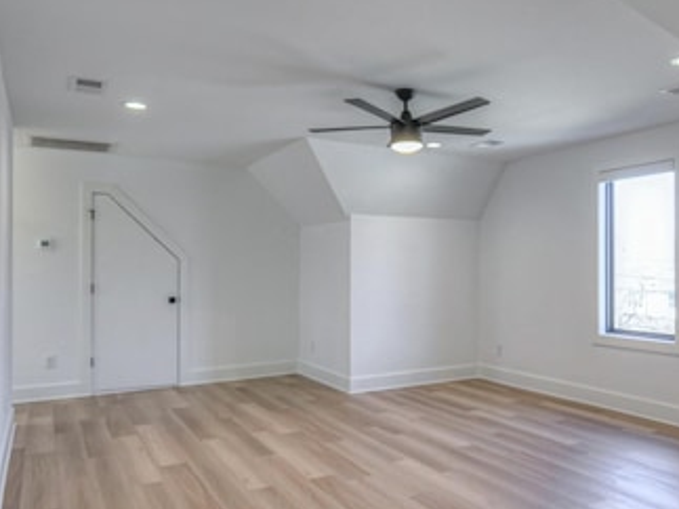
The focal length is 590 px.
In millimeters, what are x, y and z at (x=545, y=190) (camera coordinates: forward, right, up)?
(5672, 2101, 651)

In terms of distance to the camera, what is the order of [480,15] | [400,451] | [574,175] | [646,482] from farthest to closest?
1. [574,175]
2. [400,451]
3. [646,482]
4. [480,15]

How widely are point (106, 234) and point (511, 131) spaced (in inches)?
163

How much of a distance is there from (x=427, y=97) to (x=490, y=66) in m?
0.72

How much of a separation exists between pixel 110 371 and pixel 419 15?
5088 millimetres

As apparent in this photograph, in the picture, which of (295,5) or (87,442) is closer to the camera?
(295,5)

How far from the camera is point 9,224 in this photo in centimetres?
521

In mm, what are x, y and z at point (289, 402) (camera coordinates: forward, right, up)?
(5735, -417, -1403)

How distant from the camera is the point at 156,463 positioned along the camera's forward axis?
4.10m

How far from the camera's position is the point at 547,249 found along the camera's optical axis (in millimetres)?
5632

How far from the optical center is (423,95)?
3.94 m

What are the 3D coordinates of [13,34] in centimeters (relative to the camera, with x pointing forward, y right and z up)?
(333, -155, 108)

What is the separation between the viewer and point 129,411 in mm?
5662

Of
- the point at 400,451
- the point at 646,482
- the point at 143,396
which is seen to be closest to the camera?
the point at 646,482

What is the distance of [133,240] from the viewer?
6571mm

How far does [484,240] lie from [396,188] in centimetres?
136

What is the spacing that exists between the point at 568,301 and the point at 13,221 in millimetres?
5202

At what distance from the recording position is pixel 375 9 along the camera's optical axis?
8.84 feet

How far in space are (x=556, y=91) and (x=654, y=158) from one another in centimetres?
145

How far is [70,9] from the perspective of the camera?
2962mm

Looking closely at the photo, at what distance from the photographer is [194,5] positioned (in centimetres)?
280

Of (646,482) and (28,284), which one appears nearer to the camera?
(646,482)

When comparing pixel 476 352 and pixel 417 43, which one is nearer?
pixel 417 43
